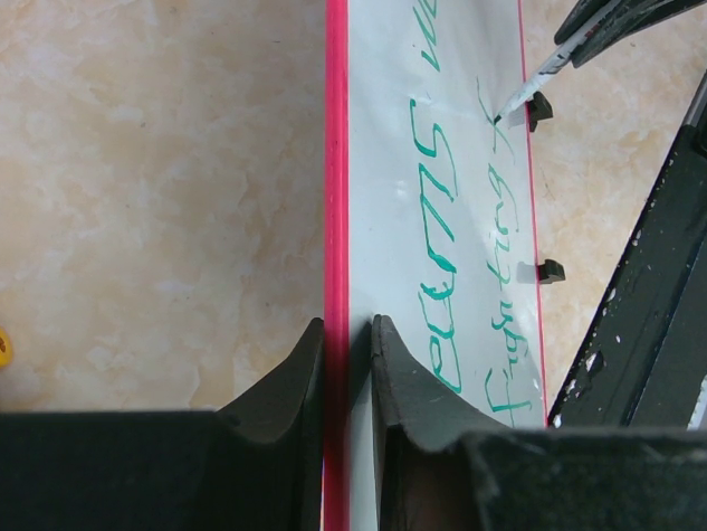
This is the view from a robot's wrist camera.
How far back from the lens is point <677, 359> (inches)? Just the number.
17.0

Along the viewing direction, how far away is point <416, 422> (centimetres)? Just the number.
7.4

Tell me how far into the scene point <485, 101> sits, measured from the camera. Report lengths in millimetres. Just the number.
294

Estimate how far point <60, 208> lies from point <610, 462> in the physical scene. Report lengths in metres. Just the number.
0.381

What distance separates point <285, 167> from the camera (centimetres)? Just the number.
38.1

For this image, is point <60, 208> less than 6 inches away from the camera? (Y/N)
N

